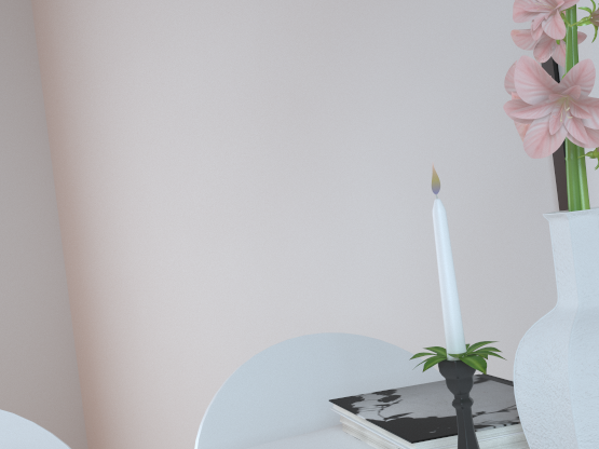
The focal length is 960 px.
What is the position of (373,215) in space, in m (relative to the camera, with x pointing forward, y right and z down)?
(1.78, 0.14, -0.02)

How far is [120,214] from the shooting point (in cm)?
282

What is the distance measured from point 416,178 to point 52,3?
6.19 ft

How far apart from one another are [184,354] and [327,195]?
0.85 meters

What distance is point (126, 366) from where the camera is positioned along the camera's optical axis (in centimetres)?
292

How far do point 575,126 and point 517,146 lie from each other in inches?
26.1

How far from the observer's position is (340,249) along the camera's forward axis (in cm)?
188

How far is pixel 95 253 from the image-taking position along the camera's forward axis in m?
3.04

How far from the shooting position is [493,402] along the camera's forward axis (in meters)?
1.05

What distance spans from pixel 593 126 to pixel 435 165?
0.83 metres

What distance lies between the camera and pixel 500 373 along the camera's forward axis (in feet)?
5.08

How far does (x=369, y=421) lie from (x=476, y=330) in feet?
1.97

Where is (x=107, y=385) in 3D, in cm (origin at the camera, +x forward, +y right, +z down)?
(308, -63, 53)

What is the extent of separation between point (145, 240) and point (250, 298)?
59 cm

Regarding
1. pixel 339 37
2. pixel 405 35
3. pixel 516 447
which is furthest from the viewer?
pixel 339 37

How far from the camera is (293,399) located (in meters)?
1.29

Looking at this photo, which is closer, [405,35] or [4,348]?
[405,35]

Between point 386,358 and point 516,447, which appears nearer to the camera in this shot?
point 516,447

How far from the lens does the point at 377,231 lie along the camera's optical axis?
5.83 feet

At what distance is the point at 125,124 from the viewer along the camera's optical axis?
2713mm

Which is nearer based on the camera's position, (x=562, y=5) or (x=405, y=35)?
(x=562, y=5)

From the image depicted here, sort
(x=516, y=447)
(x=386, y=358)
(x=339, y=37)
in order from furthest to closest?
1. (x=339, y=37)
2. (x=386, y=358)
3. (x=516, y=447)

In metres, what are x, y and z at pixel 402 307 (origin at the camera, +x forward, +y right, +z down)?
(1.74, 0.18, 0.15)
